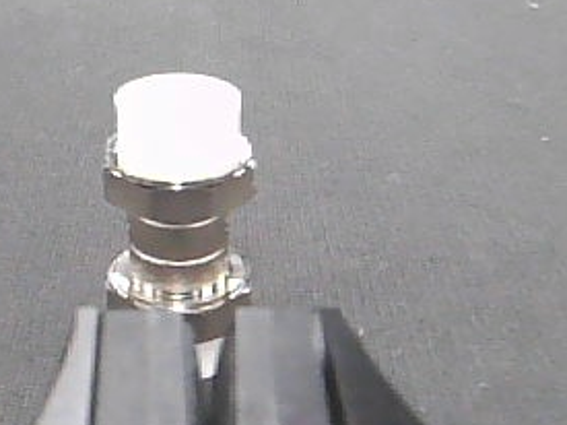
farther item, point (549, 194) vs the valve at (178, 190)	Point (549, 194).
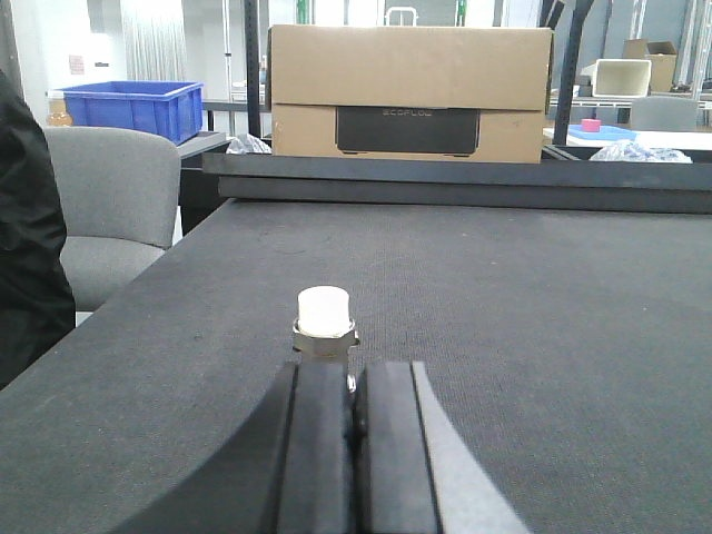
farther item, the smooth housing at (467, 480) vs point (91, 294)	Point (91, 294).
